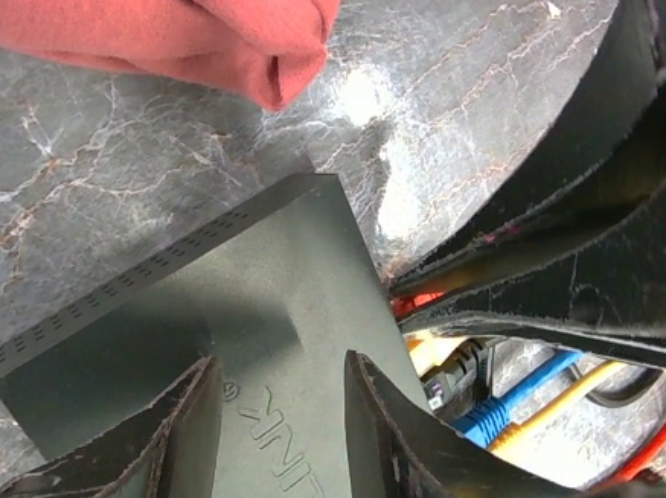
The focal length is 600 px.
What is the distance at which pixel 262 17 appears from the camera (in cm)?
13.5

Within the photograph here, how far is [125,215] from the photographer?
0.518 feet

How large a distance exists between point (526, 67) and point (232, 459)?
17.3cm

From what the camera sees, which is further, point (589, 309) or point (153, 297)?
point (153, 297)

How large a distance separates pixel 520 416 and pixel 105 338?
184 millimetres

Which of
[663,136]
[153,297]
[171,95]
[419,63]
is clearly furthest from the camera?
[419,63]

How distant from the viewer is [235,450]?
0.509 feet

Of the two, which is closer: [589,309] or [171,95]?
[589,309]

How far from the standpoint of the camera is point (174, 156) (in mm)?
163

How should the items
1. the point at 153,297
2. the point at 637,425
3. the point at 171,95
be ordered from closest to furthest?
the point at 153,297 → the point at 171,95 → the point at 637,425

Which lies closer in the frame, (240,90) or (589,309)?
(589,309)

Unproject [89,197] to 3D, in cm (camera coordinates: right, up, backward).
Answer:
(-6.4, 1.4, -15.2)

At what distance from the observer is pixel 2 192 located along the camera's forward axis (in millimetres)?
141

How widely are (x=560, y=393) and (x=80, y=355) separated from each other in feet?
0.685

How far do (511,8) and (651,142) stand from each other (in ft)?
0.443

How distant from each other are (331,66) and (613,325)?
0.115 meters

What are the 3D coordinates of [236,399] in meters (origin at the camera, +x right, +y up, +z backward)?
(-0.025, -0.040, -0.154)

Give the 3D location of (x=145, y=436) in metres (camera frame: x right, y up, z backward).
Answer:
(-0.029, -0.029, -0.089)

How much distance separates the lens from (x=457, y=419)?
21.9cm

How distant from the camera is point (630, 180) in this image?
115 millimetres

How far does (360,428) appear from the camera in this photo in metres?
0.118

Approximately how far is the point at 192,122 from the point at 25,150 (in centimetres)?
4.4

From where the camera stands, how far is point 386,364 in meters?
0.179
